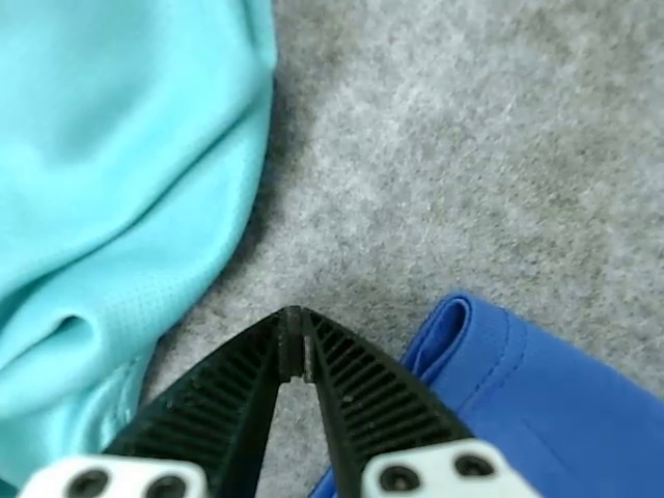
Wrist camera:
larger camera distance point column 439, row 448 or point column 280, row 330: Point column 280, row 330
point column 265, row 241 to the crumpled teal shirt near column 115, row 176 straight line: 3.7 centimeters
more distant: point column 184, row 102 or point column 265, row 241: Point column 265, row 241
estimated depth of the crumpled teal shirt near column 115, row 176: 9.7 centimeters
